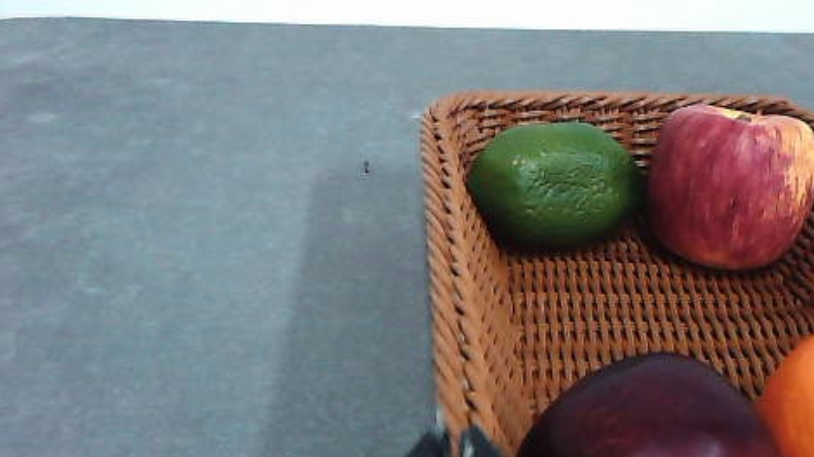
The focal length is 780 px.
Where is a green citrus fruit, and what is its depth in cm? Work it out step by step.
Location: (551, 186)
Endpoints: (551, 124), (557, 247)
Size in the image = sqrt((557 - 551)^2 + (247 - 124)^2) = 123 px
Physical size ≈ 5.6 cm
Distance = focal length * physical size / size in the image = 780 * 5.6 / 123 = 35.5 cm
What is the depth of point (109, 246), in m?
0.389
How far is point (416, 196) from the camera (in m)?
0.443
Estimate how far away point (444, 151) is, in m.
0.339
